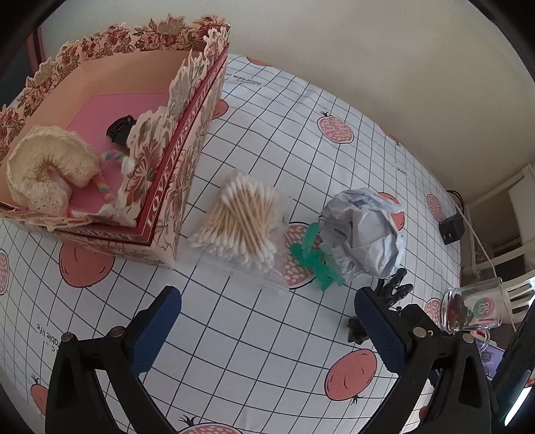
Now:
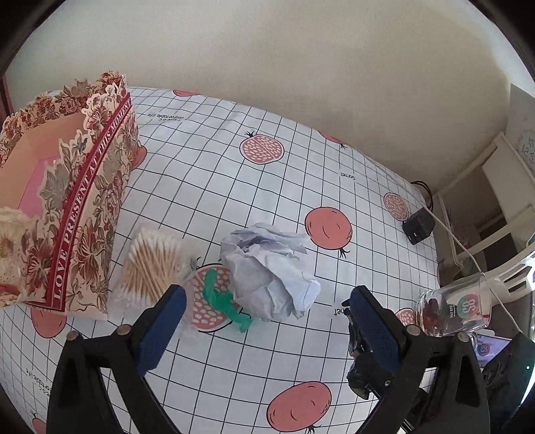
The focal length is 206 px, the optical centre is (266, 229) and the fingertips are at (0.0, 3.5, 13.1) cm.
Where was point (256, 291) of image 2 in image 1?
[375, 242]
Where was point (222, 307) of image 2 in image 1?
[313, 263]
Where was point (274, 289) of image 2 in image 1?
[388, 242]
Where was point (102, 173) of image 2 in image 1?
[205, 106]
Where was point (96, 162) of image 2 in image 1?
[204, 93]
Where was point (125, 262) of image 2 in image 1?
[213, 205]
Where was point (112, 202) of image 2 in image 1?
[200, 142]
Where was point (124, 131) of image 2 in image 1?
[221, 76]
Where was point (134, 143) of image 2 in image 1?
[219, 94]
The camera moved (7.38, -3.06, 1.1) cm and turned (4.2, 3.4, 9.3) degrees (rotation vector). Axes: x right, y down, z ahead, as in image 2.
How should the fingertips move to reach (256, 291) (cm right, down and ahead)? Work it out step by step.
In image 1: (375, 242)
Lens distortion: too large to triangulate
Depth ≈ 11.9 cm
Right of the camera = (x - centre x) · depth / focal length = (256 - 266) · 11.9 / 206 = -0.6 cm
Down from the camera = (y - centre y) · depth / focal length = (291 - 229) · 11.9 / 206 = 3.6 cm
From the fingertips = (right, down, depth) - fingertips = (-0.6, 3.6, 11.9) - (0.0, 3.5, 13.1) = (-0.6, 0.1, -1.2) cm
Would the fingertips close on that exact spot? yes
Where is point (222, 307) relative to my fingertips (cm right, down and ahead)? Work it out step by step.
In image 1: (313, 263)
Lens distortion: small
Without the rotation = (313, 263) rotated by (-4.2, -3.4, -9.3) degrees = (307, 271)
Disparity in x = 307 - 222 = 85 px
Pixels from centre = 307 - 266 = 41 px
Depth = (focal length · move right - pixels from centre · move ahead) / disparity = (206 · 7.38 - 41 · 1.1) / 85 = (1520.28 - 45.1) / 85 = 1475.18 / 85 = 17.4 cm
Right of the camera ≈ -3.9 cm
Down from the camera ≈ 7.0 cm
From the fingertips = (right, down, depth) - fingertips = (-3.9, 7.0, 17.4) - (0.0, 3.5, 13.1) = (-3.9, 3.5, 4.3) cm
Would the fingertips close on that exact spot? no
